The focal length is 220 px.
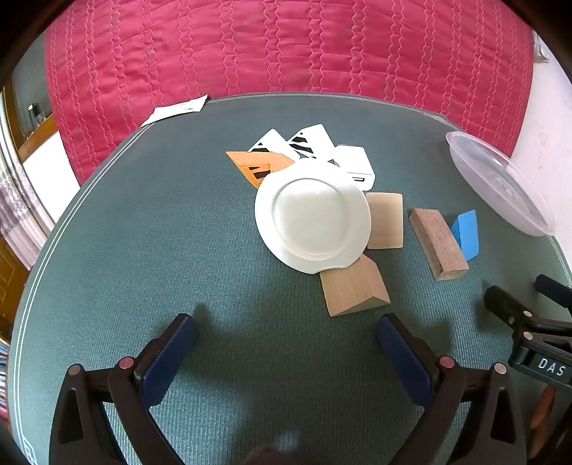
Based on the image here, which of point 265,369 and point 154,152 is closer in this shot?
point 265,369

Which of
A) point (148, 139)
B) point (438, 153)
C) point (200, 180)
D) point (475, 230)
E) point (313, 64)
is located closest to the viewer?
point (475, 230)

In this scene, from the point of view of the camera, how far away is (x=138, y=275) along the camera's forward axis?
0.116 meters

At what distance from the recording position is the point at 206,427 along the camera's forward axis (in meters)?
0.068

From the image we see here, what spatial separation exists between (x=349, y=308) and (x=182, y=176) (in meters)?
0.182

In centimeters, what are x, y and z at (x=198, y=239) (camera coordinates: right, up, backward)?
(-5.7, 0.8, -13.3)

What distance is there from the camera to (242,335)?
0.096m

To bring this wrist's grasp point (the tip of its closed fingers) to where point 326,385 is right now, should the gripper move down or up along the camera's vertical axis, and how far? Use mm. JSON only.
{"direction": "down", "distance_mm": 23}

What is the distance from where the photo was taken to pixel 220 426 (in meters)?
0.069

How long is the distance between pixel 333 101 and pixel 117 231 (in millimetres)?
433

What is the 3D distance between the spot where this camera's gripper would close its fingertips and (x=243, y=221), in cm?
6.2

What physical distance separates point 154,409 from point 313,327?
0.090 m

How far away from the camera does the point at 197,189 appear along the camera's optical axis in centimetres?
16.8

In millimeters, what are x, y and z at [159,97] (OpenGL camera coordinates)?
(-315, 378, -371)

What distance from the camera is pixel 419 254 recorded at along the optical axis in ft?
0.406

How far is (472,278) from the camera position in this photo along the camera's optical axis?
110mm

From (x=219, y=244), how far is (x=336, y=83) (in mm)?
513

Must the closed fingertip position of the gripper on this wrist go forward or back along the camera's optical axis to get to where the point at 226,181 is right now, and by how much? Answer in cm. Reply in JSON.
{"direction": "forward", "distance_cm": 4.2}

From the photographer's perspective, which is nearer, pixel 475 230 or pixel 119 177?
pixel 475 230

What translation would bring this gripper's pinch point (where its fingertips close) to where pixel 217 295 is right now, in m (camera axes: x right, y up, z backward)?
(-0.036, 0.012, 0.022)

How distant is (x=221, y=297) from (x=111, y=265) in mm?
94

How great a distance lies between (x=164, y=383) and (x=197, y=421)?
26 mm

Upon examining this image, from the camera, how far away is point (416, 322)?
0.096 metres

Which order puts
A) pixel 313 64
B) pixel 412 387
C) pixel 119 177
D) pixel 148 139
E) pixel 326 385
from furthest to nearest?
1. pixel 313 64
2. pixel 148 139
3. pixel 119 177
4. pixel 326 385
5. pixel 412 387

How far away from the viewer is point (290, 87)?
413 mm

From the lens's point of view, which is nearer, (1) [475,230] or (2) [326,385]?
(2) [326,385]

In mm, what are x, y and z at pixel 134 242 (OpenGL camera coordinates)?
(-111, 7, -133)
